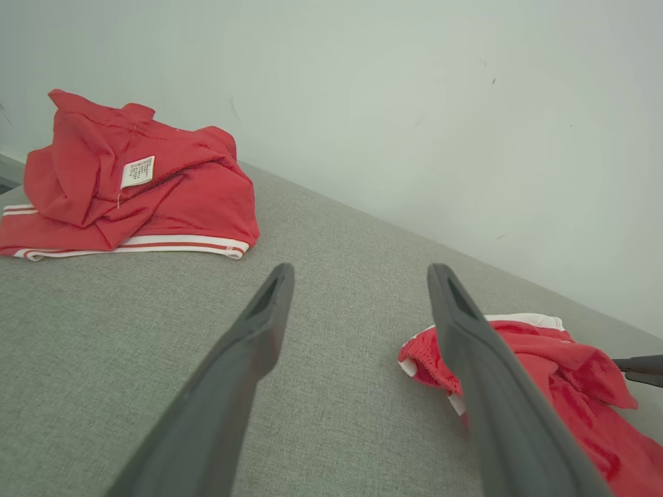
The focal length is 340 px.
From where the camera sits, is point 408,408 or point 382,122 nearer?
point 408,408

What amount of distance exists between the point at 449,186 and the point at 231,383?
0.626m

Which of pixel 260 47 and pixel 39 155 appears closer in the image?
pixel 39 155

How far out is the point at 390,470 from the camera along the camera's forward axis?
0.730 ft

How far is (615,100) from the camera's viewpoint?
51.1cm

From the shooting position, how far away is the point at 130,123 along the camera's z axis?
0.308m

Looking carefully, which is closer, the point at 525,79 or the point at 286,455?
the point at 286,455

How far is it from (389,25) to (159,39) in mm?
383

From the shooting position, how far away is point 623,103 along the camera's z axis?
51.2 cm

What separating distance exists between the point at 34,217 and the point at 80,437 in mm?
187

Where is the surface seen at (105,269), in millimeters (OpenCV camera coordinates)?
(-174, 16, 272)

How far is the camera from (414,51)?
0.523m

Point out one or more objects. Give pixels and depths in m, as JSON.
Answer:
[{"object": "shorts", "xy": [565, 366], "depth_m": 0.286}]

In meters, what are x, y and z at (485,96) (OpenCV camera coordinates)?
(0.256, -0.254, 0.539)

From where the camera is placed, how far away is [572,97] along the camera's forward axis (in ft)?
1.704

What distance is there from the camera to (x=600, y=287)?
695 mm

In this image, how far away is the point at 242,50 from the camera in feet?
1.838

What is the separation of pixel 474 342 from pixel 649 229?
2.640 ft
